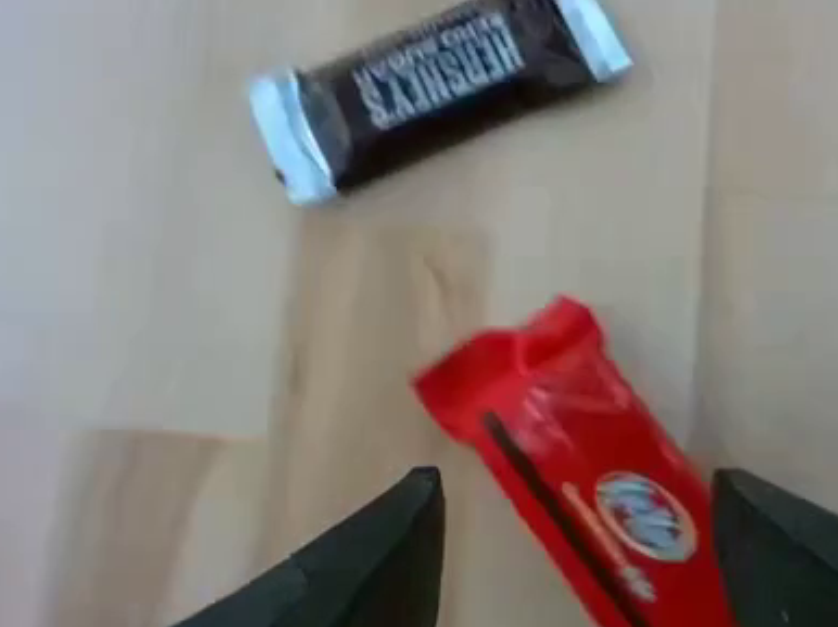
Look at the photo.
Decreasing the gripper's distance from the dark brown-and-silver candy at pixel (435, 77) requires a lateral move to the left.
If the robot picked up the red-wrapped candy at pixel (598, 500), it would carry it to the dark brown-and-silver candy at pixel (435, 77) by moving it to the left in the frame.
